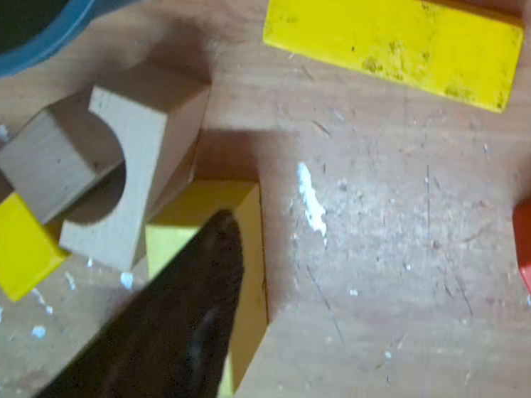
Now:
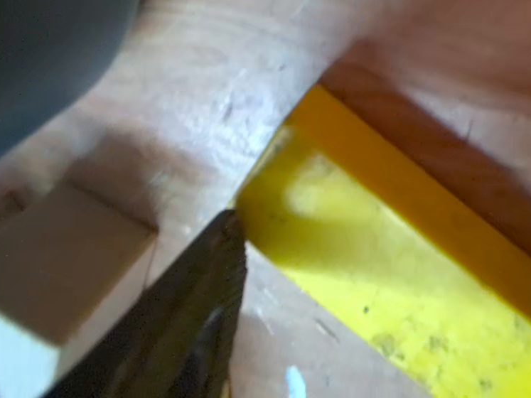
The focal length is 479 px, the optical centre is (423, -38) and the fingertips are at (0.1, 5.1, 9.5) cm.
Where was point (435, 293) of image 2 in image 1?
[381, 14]
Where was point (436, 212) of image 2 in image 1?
out of view
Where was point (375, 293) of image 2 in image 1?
[353, 34]
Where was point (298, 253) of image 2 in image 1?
[308, 35]
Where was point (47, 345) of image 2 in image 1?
[160, 112]
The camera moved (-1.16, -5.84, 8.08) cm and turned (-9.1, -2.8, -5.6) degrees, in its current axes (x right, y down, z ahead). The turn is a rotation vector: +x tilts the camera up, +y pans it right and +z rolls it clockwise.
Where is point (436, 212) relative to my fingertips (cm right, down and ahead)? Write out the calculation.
In image 1: out of view, so can't triangulate
Depth by eye: about 9.4 cm
Right of the camera: about 0.3 cm
Down from the camera: about 4.6 cm
From the fingertips = (right, down, depth) - fingertips = (0.3, 4.6, 9.4) - (0.1, 5.1, 9.5) = (0.2, -0.5, -0.1) cm
Would closing now pinch that exact spot? yes
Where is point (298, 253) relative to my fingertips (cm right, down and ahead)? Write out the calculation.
In image 1: (308, 35)
Lens distortion: small
Corrected for the turn = (308, 35) rotated by (9.1, 2.8, 5.6) degrees = (331, -52)
Parallax in y = -52 - 253 = -305 px
Pixels from centre = -52 - (-38) = -14 px
Depth = (focal length * move down - pixels from centre * move ahead) / parallax = (479 * (-5.84) - (-14) * 8.08) / (-305) = (-2797.36 - (-113.12)) / (-305) = -2684.24 / (-305) = 8.8 cm
Right of the camera: about -2.3 cm
Down from the camera: about 5.0 cm
From the fingertips = (right, down, depth) - fingertips = (-2.3, 5.0, 8.8) - (0.1, 5.1, 9.5) = (-2.4, -0.1, -0.7) cm
Would closing now pinch that exact spot? maybe
